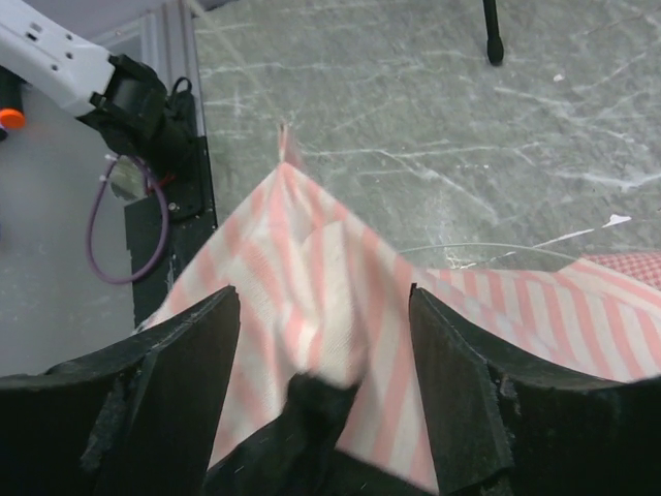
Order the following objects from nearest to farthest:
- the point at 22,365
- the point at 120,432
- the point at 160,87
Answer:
the point at 120,432 < the point at 160,87 < the point at 22,365

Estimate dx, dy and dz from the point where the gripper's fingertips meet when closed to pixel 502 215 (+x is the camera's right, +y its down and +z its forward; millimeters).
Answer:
(176, -50, 273)

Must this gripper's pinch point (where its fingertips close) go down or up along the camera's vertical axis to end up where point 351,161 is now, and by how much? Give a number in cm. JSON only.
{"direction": "up", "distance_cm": 11.9}

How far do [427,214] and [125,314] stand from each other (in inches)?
14.88

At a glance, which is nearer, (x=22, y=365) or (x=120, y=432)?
(x=120, y=432)

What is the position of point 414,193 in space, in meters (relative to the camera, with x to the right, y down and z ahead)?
(0.085, -0.058, 0.453)

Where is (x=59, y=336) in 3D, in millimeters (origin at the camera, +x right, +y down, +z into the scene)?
(-351, 114, 505)

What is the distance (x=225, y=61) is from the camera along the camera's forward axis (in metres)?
0.590

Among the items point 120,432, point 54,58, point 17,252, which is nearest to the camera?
point 120,432

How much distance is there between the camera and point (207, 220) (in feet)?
1.657

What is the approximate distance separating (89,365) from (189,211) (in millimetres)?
458

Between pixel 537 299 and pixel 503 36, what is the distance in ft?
1.089

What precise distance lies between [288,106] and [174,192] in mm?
187

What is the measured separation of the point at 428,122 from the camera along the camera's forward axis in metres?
0.478

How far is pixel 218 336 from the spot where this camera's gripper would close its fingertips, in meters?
0.042

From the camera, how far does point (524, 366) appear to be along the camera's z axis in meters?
0.077

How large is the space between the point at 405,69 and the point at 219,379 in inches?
18.95

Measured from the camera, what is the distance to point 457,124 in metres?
0.467

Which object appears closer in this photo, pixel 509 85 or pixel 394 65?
pixel 509 85

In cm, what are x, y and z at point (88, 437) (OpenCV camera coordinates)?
(-3.8, 2.9, 6.1)

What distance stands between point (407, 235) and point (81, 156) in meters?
0.496

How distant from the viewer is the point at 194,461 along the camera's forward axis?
104 millimetres

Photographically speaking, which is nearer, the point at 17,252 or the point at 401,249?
the point at 401,249

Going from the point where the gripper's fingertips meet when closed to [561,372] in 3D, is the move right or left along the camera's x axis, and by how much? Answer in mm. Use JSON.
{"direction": "right", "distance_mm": 47}

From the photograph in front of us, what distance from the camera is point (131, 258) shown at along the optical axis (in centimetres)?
51.4

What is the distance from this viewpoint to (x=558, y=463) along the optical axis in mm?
54

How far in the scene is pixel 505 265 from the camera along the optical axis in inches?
15.96
